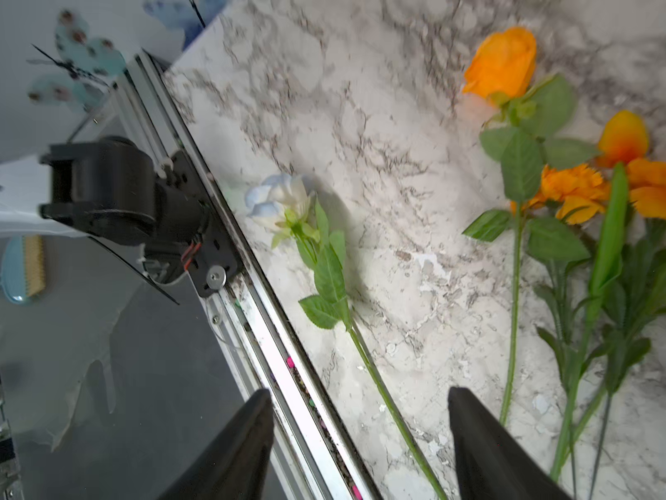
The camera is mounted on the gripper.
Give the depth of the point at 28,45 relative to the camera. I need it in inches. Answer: 16.3in or so.
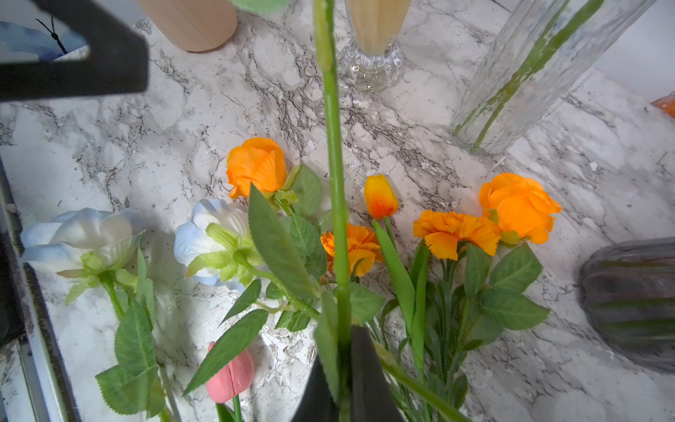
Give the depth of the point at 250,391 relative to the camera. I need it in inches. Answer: 8.2in or so.
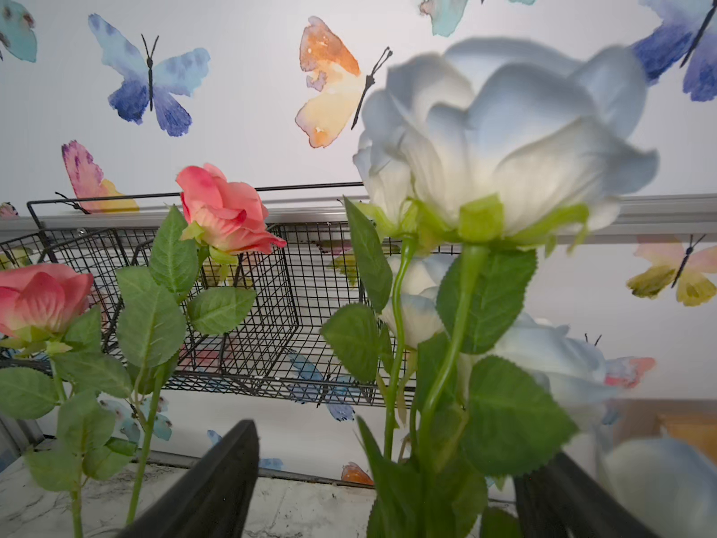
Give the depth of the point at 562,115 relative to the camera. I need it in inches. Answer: 2.4in or so.
